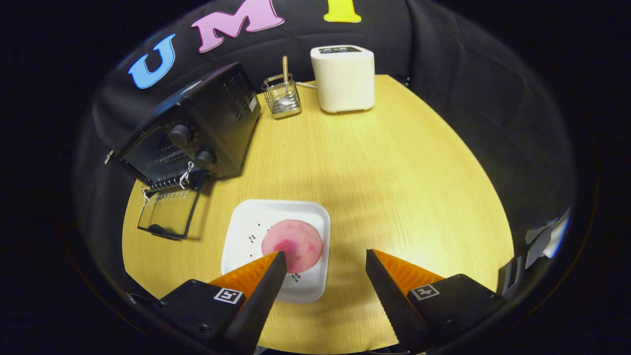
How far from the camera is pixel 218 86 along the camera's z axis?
22.5 centimetres

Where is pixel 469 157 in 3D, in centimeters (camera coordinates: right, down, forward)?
(29.4, -5.0, 22.8)

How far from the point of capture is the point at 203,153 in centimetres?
23.0

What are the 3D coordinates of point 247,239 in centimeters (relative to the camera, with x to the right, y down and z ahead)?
(-10.1, 10.1, 22.1)

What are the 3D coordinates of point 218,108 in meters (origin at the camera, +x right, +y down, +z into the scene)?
(-0.163, -0.132, 0.231)

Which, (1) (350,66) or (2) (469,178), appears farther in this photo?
(1) (350,66)

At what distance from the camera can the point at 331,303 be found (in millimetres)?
151

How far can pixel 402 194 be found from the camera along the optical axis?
21.9 cm

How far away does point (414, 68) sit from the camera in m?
0.581

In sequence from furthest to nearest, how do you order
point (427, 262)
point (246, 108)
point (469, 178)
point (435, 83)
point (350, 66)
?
1. point (435, 83)
2. point (246, 108)
3. point (350, 66)
4. point (469, 178)
5. point (427, 262)

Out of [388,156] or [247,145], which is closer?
[388,156]

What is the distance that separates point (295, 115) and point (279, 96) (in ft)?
0.258

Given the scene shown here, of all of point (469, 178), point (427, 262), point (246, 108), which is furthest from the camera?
point (246, 108)

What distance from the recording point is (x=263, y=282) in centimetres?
8.8

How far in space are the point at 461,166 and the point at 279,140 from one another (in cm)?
35.5

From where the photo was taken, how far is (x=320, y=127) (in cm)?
33.3

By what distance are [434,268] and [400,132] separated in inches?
10.70

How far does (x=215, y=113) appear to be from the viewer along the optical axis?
0.225 metres

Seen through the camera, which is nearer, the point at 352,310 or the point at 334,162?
the point at 352,310

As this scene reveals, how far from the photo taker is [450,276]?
132mm

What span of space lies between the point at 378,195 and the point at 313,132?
0.616 feet

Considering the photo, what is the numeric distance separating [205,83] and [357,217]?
1.080 ft

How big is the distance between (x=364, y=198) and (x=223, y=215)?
226mm
